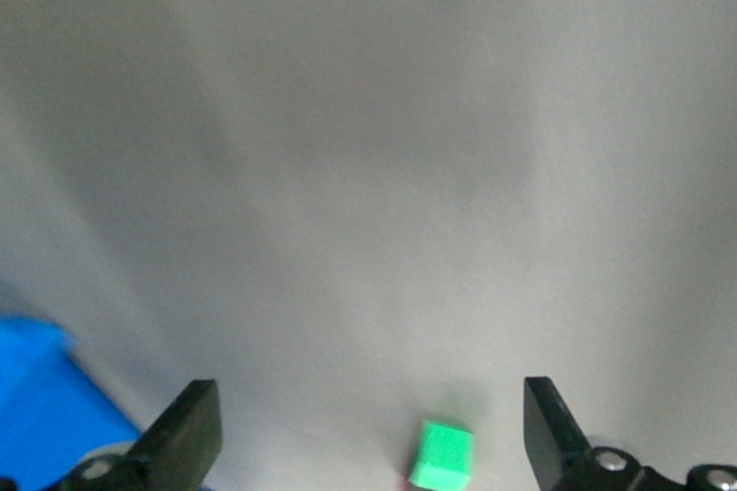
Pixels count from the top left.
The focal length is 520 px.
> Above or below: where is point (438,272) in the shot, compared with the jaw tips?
Above
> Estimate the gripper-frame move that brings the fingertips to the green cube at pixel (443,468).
Right 36 millimeters / down 135 millimeters / forward 194 millimeters
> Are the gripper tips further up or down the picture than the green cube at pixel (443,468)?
Up
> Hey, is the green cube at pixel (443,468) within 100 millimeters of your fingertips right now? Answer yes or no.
No
